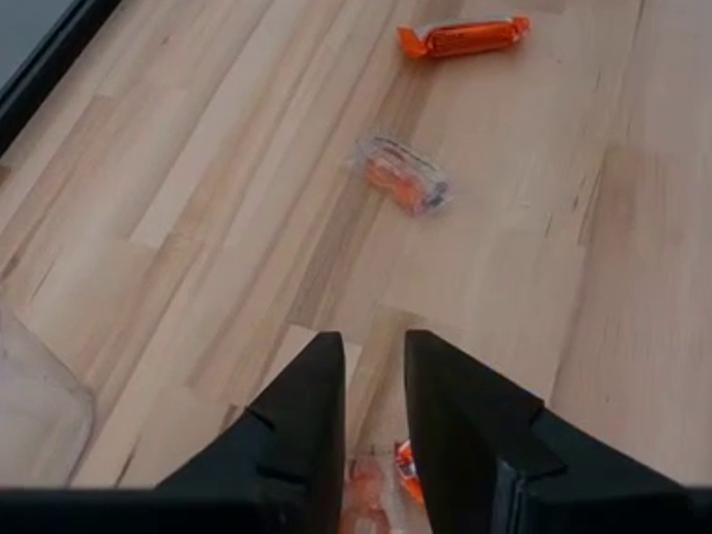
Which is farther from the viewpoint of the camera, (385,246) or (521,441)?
(385,246)

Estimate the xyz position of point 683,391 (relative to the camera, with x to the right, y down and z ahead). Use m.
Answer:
(0.150, 0.057, 0.288)

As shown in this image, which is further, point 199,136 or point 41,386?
point 199,136

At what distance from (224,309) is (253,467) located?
27.8cm

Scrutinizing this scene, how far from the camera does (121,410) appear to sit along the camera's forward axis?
308mm

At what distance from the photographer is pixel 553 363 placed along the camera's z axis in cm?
30.0

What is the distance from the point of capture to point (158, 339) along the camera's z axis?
0.326 m

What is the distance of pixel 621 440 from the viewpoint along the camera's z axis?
280mm

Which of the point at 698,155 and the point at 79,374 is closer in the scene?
the point at 79,374

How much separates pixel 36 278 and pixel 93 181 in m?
0.075

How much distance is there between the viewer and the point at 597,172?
1.146 ft

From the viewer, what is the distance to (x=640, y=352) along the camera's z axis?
0.298 m

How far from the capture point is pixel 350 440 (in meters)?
0.291

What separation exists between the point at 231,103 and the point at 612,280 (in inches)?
10.34

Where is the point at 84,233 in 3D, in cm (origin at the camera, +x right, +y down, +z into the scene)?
(-17.1, -2.1, 36.6)

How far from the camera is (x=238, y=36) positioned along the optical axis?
0.439m

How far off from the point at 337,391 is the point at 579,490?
35 millimetres

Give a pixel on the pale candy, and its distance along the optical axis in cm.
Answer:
[367,492], 27.5 cm
